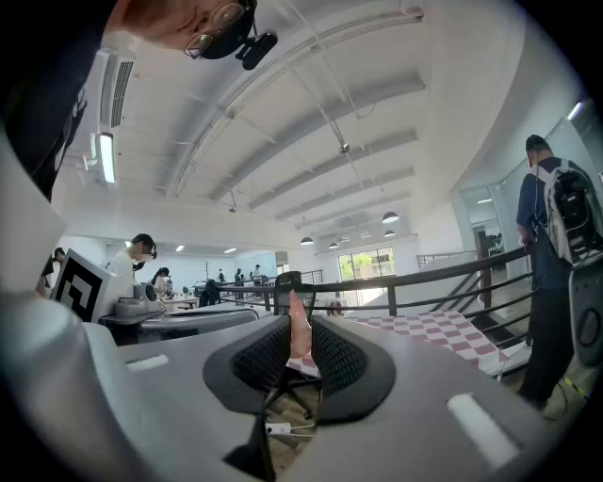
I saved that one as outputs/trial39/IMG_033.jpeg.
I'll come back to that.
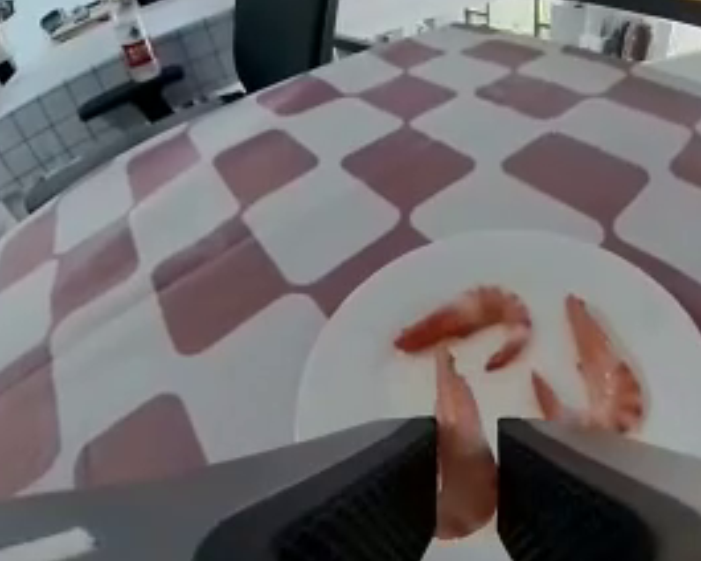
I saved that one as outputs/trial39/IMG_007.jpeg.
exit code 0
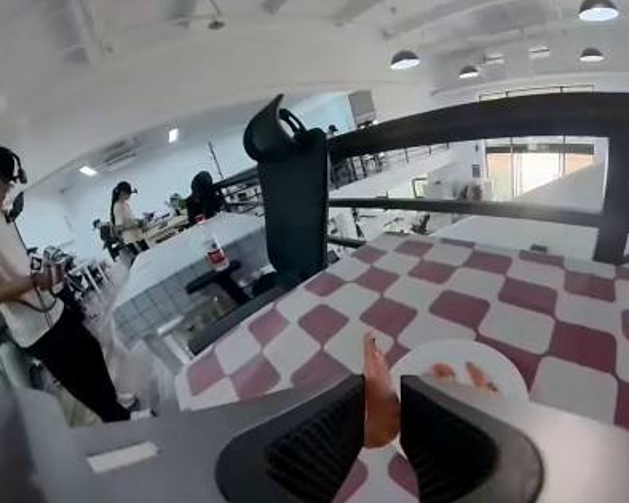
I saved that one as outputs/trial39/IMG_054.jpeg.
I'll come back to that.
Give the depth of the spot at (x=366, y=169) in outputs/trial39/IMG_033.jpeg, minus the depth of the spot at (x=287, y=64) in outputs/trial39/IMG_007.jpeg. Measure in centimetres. 305
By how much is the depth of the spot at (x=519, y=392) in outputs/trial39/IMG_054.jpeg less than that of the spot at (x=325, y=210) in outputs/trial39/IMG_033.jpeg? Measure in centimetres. 556
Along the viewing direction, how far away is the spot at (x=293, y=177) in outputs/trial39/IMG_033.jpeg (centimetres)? 388
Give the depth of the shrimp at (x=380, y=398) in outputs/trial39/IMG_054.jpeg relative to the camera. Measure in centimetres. 10
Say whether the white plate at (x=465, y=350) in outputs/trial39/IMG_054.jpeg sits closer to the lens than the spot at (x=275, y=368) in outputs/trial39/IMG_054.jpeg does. yes
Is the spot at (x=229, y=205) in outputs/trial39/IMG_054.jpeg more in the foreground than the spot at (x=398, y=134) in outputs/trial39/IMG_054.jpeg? no
